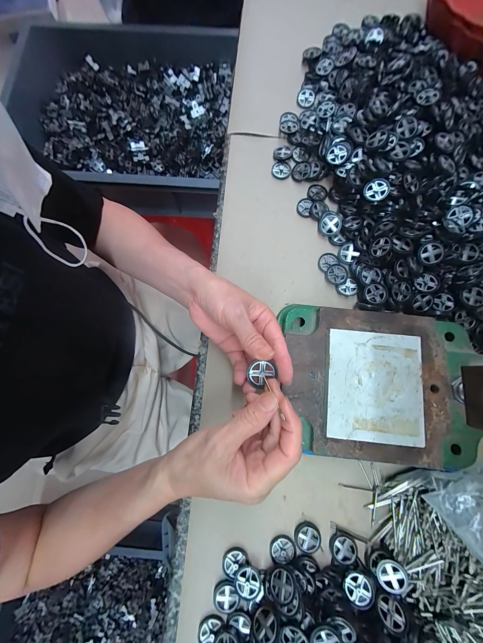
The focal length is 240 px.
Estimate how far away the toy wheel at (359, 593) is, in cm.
23.6
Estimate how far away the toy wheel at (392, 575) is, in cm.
24.0
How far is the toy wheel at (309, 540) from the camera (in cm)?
25.8
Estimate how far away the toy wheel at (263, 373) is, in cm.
22.2
